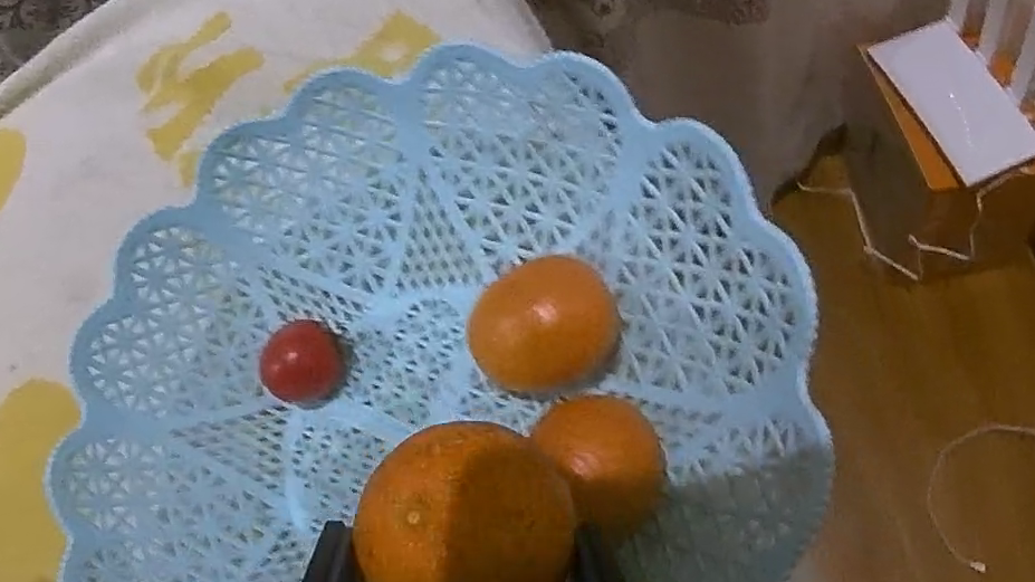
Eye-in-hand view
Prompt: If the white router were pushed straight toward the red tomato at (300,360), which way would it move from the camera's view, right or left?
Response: Left.

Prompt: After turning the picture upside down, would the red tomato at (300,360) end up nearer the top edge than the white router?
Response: Yes.

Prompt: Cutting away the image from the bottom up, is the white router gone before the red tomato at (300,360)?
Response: No.

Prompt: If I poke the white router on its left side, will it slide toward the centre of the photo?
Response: No.

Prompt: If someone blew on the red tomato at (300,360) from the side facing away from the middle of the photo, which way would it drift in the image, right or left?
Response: Right.

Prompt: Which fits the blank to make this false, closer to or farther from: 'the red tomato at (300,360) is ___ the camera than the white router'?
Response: Farther from.

